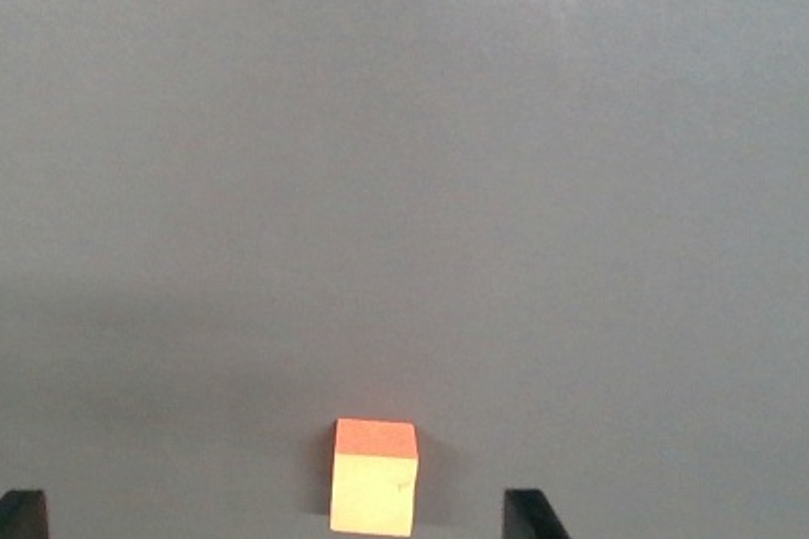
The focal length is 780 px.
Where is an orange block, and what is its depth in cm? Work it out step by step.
Position in the image: (375, 451)
Edges: (370, 534), (379, 420)
Span in pixels = sqrt((379 - 370)^2 + (534 - 420)^2) = 114 px
Real span ≈ 8.5 cm
Depth = focal length * real span / span in pixels = 780 * 8.5 / 114 = 58.2 cm
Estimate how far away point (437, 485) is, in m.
0.624
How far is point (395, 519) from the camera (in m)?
0.568
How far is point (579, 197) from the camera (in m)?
0.573
